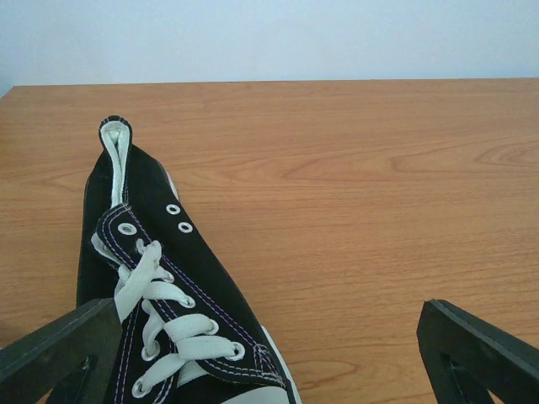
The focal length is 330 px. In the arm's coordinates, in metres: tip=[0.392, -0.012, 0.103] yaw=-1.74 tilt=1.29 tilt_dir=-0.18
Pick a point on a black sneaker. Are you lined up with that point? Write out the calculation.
Black sneaker: at (195, 345)
Where the gripper would land, going straight down: (262, 392)
Offset right in the image ≈ -0.029 m
Offset up in the image ≈ 0.015 m
Image right, in the arm's axes = (cos(yaw), sin(yaw)) = (cos(-1.74), sin(-1.74)) = (-0.168, -0.986)
Image up, in the arm's axes = (-sin(yaw), cos(yaw)) = (0.986, -0.168)
Move = offset right × image right + offset up × image up = -0.029 × (-0.168, -0.986) + 0.015 × (0.986, -0.168) = (0.020, 0.026) m
New position = tip + move = (0.392, -0.012) + (0.020, 0.026) = (0.412, 0.014) m
Length of the move = √(0.020² + 0.026²) = 0.033 m
Lined up (within 0.02 m)? 0.033 ≥ 0.02, so no
